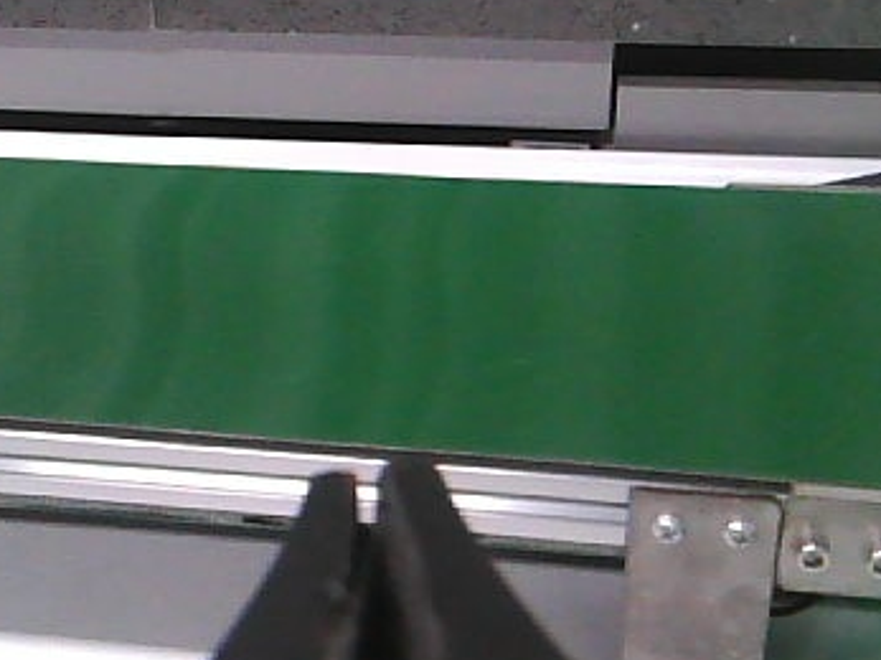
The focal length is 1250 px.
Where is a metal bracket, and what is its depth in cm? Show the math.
Location: (702, 549)
Endpoints: (627, 596), (767, 608)
Size in the image = √((767 - 627)² + (608 - 596)²) = 141 px
Actual size ≈ 3.2 cm
Depth = focal length × actual size / size in the image = 1250 × 3.2 / 141 = 28.4 cm
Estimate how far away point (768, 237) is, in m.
0.389
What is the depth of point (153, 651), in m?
0.343
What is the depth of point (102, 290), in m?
0.373
